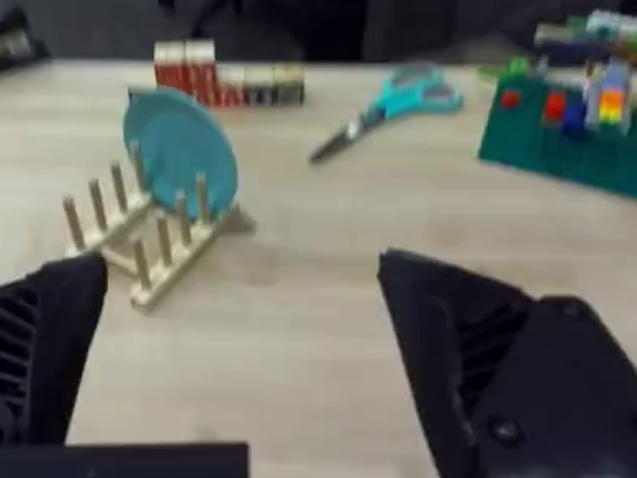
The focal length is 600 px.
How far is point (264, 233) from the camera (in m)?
0.505
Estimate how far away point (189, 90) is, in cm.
61.0
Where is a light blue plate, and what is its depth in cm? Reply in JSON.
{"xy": [176, 133], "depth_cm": 46.7}
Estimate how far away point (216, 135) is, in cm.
43.8
